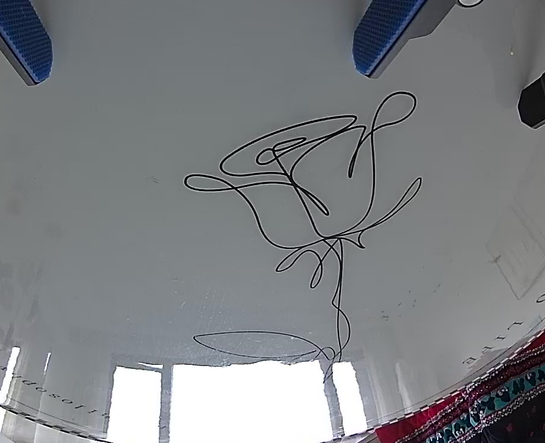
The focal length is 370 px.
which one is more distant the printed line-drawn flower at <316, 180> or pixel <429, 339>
pixel <429, 339>
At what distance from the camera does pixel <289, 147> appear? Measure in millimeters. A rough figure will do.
137
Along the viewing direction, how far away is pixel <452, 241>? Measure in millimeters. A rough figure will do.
193
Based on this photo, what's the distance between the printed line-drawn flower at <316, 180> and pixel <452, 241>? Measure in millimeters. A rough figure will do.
101
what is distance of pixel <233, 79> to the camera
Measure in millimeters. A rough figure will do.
115
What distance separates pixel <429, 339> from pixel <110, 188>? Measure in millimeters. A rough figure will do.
273
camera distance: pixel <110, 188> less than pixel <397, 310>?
Yes.
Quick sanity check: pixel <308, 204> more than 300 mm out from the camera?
No.
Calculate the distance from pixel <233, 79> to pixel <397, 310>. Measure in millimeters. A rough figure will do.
187
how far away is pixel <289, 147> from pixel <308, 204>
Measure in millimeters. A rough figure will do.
30
